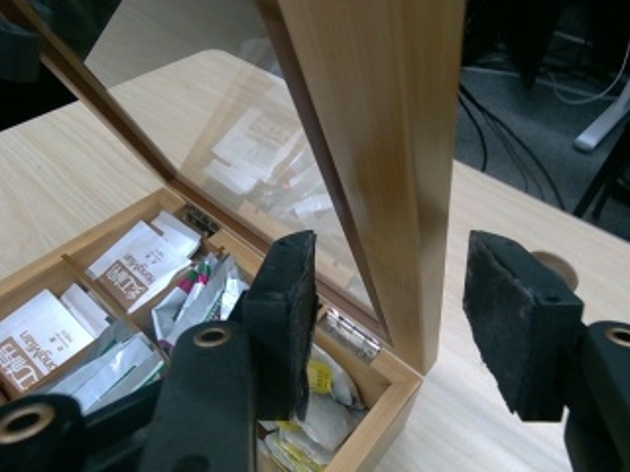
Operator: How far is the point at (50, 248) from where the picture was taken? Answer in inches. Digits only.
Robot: 15.3
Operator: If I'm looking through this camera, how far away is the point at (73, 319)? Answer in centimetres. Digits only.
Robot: 27.8
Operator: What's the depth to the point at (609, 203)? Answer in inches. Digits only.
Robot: 50.2
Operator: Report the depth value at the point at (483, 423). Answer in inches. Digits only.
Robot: 10.8
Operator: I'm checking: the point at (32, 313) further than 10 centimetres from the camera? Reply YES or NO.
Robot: YES
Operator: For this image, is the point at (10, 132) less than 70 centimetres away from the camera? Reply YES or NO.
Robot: YES
